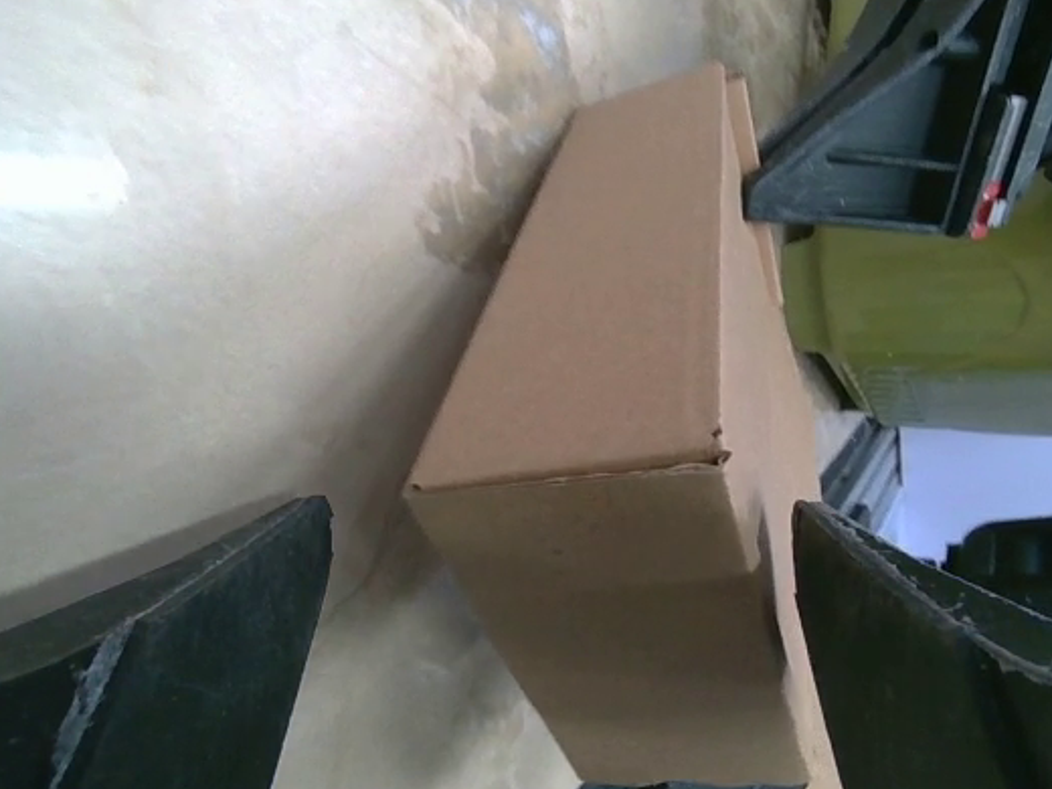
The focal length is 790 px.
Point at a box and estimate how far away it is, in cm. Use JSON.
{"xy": [614, 468], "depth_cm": 11.4}
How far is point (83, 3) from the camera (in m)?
0.126
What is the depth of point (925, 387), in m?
0.493
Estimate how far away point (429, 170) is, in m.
0.198
